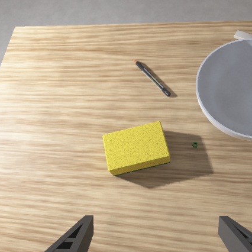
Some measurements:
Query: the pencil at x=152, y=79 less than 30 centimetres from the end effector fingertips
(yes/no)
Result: no
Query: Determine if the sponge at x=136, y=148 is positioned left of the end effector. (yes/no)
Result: yes
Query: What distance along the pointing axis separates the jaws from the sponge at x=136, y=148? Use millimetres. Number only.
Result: 289
